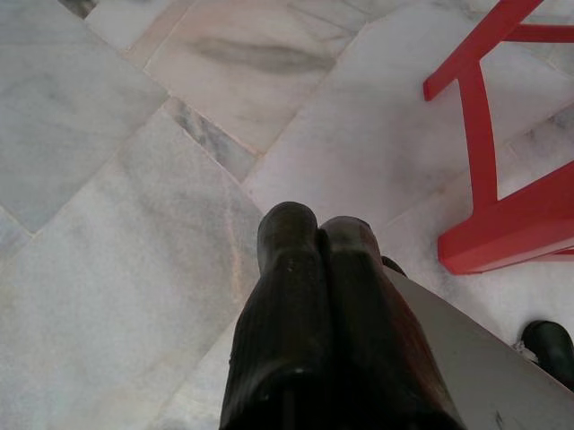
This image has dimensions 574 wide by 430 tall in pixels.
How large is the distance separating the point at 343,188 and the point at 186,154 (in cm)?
26.4

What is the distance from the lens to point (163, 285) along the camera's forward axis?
53.9 centimetres

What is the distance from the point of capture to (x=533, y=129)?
599mm

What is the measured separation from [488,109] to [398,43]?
0.26m

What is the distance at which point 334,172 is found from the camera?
57.9 centimetres

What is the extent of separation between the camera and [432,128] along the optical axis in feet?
1.95

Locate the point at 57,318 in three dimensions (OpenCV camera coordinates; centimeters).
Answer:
(-34.7, 15.5, 53.2)

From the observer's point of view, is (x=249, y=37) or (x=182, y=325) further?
(x=249, y=37)

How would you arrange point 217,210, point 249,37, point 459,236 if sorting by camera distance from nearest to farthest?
point 459,236 < point 217,210 < point 249,37

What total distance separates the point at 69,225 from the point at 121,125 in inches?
7.27

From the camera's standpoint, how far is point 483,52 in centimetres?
45.6

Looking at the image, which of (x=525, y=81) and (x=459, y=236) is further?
(x=525, y=81)

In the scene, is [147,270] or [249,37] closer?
[147,270]

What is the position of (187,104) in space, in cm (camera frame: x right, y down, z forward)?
(-17.5, -19.0, 61.2)

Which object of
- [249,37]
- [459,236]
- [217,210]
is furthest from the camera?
[249,37]

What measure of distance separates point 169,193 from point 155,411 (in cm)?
32.1

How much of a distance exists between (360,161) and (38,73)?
58.5 centimetres

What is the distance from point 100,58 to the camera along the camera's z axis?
0.64m

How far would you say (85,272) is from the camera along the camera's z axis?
21.57 inches

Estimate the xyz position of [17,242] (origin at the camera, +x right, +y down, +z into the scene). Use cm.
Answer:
(-43.3, 4.4, 56.6)

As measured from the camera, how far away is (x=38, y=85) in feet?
2.05

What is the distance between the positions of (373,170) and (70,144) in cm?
50.8

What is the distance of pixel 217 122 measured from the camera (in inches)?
23.76
